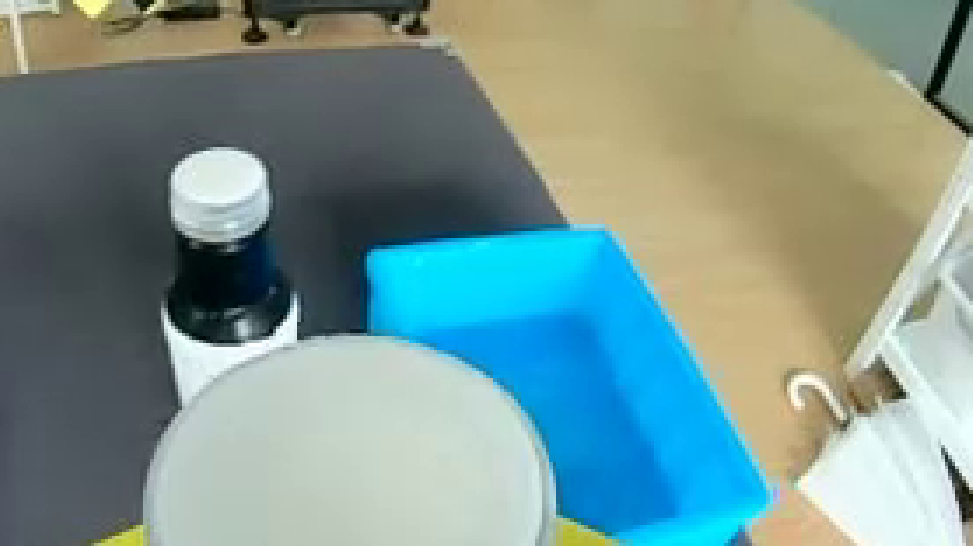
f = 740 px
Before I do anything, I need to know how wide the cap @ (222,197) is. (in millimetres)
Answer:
39 mm
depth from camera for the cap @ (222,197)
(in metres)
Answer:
0.283 m
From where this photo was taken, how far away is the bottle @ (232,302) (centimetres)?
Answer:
31.3 cm
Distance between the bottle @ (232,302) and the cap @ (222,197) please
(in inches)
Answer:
2.1 in
